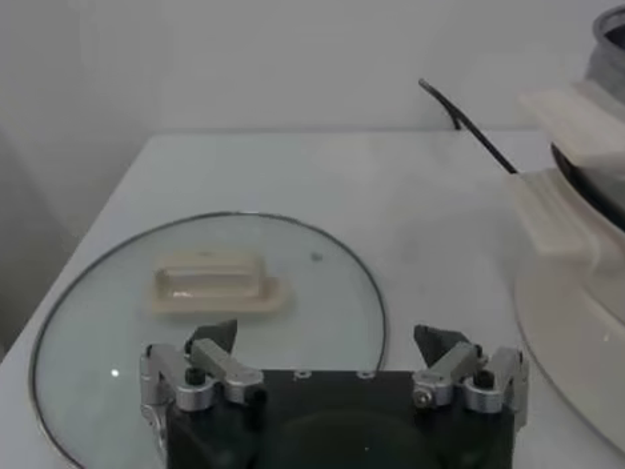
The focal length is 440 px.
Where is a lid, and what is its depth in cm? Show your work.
Position in the image: (323, 333)
Endpoints: (33, 402), (357, 257)
Span in pixels = sqrt((357 - 33)^2 + (402 - 257)^2) = 355 px
Real span ≈ 27.4 cm
Depth = focal length * real span / span in pixels = 440 * 27.4 / 355 = 34.0 cm
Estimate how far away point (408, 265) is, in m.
0.406
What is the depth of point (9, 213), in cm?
70.4
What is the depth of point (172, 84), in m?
0.587
